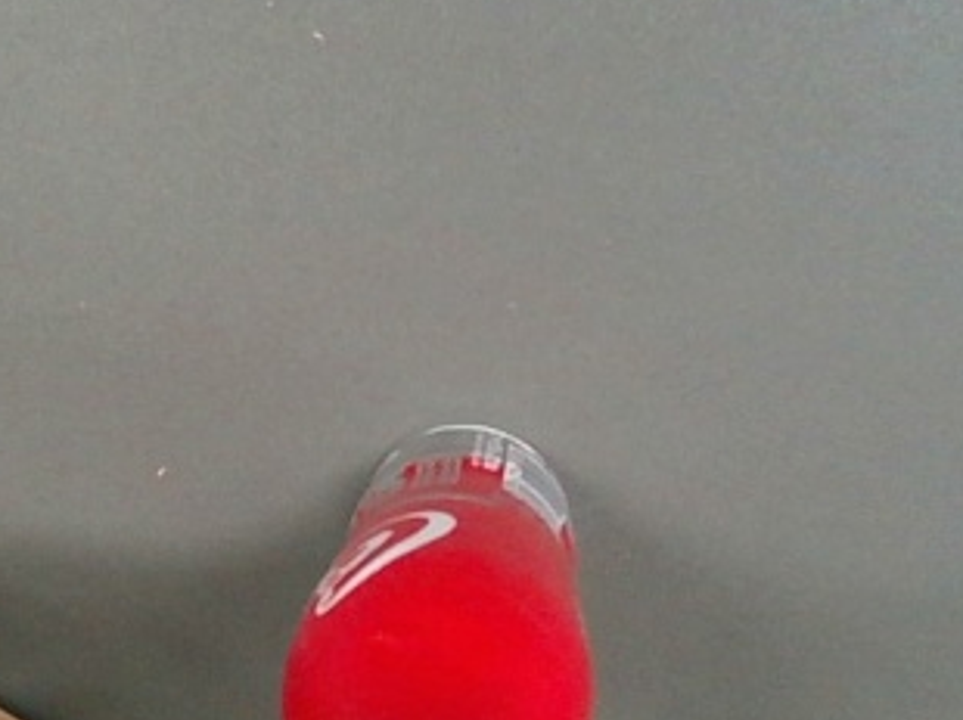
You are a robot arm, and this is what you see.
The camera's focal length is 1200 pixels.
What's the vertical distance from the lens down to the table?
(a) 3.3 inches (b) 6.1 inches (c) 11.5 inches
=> c
